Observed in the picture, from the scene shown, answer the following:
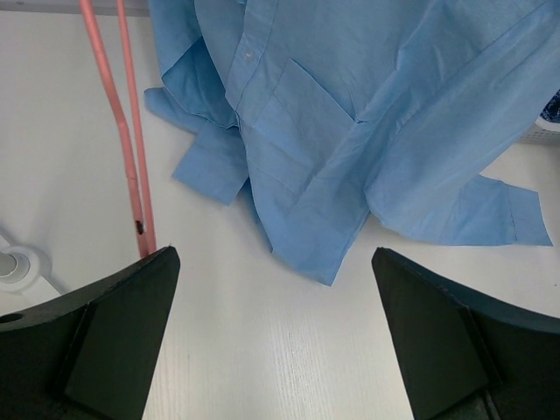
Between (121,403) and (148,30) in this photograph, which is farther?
(148,30)

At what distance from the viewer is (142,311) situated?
4.35 inches

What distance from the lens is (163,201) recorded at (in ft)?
1.576

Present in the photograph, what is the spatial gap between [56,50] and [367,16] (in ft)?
1.663

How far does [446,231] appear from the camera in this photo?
1.691 ft

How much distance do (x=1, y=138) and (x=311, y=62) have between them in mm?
451

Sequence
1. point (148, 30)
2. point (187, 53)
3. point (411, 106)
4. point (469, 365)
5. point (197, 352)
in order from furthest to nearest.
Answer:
point (148, 30) → point (187, 53) → point (197, 352) → point (411, 106) → point (469, 365)

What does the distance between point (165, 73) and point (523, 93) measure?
15.41 inches

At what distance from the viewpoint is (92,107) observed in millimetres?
509

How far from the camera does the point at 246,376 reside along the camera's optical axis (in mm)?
428

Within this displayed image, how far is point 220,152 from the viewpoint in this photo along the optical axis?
18.71 inches

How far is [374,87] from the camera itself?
29.4cm

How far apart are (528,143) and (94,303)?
0.743m

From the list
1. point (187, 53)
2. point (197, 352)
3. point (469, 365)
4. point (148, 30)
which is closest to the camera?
point (469, 365)

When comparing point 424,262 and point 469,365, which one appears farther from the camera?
point 424,262

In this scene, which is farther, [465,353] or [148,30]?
[148,30]

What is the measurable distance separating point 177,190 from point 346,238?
24.7 centimetres

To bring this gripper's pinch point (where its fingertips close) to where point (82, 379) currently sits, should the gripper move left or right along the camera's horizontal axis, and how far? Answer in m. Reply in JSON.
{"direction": "left", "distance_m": 0.044}

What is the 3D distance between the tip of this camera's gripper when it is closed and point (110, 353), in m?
0.076

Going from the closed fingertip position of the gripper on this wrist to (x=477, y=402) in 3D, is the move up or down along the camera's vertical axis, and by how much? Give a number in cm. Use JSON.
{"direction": "down", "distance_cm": 2.3}

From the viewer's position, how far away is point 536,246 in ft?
1.816

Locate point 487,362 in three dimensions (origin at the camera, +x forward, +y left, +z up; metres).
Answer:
(0.070, -0.043, -0.031)

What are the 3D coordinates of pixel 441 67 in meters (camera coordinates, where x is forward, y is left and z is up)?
(0.260, -0.123, 0.112)

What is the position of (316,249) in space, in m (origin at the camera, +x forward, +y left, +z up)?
(0.446, -0.046, -0.048)

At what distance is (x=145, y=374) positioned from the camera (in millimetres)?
115

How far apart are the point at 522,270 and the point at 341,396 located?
13.87 inches

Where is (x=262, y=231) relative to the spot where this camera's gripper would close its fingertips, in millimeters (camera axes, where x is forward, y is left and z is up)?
(340, 24, -7)
